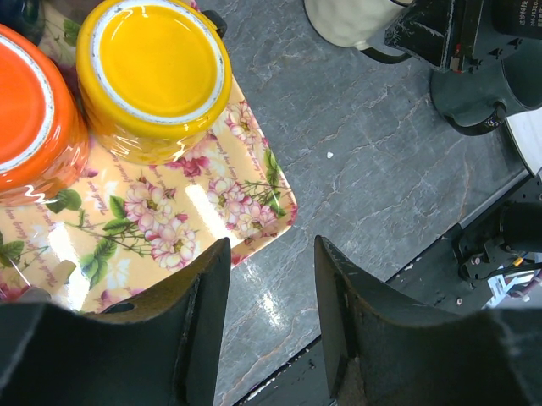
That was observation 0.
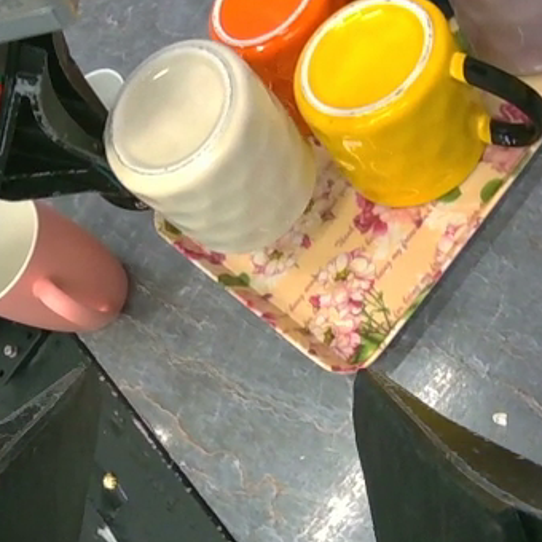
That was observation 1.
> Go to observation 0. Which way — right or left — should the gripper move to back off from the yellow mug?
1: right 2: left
1
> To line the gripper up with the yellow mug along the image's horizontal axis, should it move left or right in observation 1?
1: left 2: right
2
